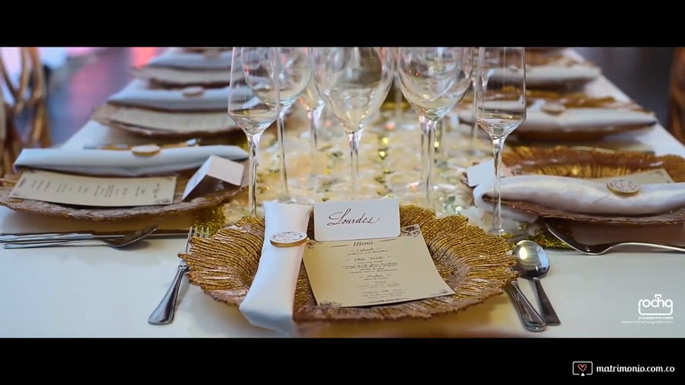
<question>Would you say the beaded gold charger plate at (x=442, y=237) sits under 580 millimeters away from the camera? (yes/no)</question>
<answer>No.</answer>
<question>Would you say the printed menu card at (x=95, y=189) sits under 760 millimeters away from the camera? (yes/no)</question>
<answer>No.</answer>
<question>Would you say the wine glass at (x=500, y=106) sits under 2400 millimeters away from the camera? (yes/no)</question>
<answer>Yes.</answer>
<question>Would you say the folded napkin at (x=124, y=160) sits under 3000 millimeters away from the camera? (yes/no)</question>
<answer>Yes.</answer>
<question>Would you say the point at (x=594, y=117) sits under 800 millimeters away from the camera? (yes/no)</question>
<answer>No.</answer>
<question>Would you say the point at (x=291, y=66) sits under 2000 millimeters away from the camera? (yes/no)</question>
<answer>Yes.</answer>
